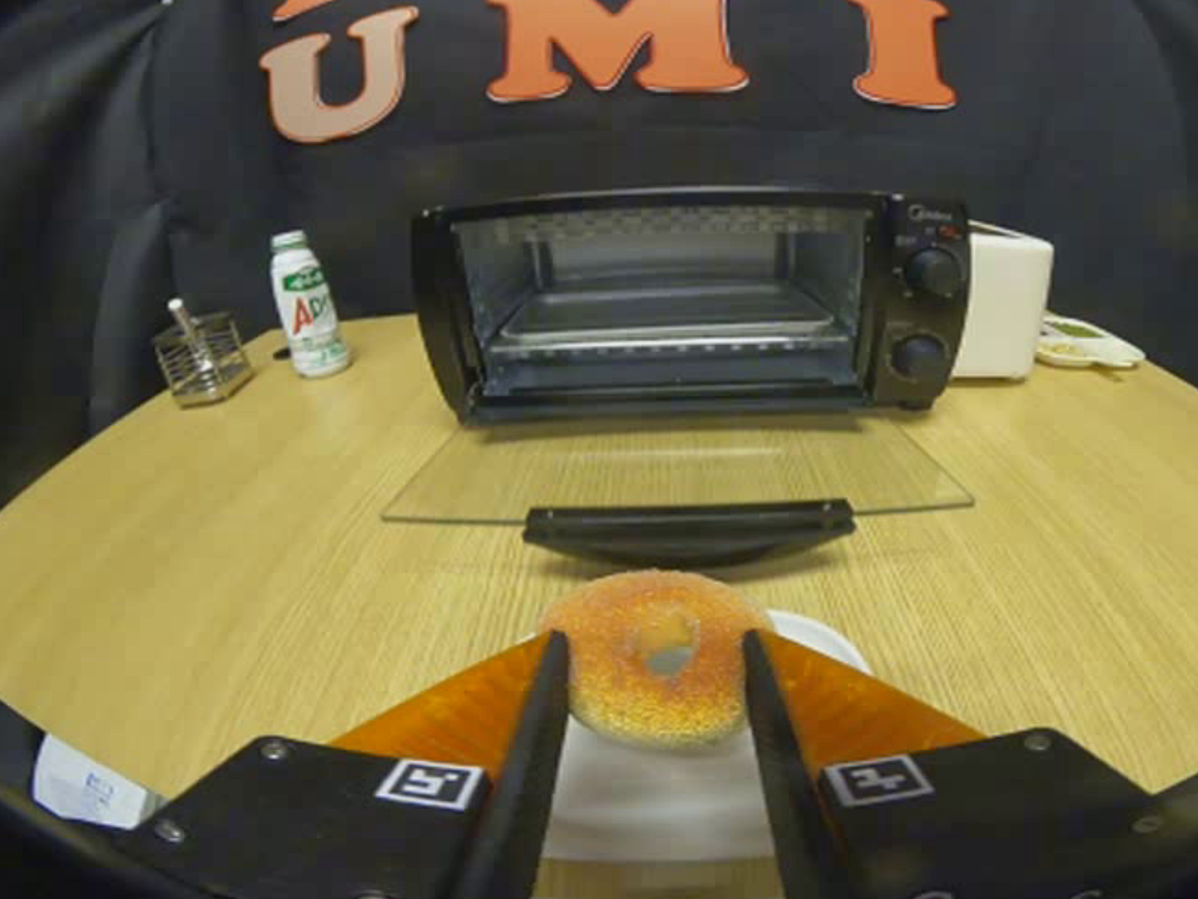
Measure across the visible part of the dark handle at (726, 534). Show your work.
True span ≈ 14.7 cm
Edge pixels: (526, 541), (852, 531)
Span in the image = sqrt((852 - 526)^2 + (541 - 531)^2) = 326 px
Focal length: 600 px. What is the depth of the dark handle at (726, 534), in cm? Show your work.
Distance from the camera = focal length * true span / span in the image = 600 * 14.7 / 326 = 27.1 cm
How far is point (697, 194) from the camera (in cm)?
32.9
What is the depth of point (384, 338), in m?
0.752
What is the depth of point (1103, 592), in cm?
22.8
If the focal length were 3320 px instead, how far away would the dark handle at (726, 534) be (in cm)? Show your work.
Distance from the camera = focal length * true span / span in the image = 3320 * 14.7 / 326 = 149.7 cm
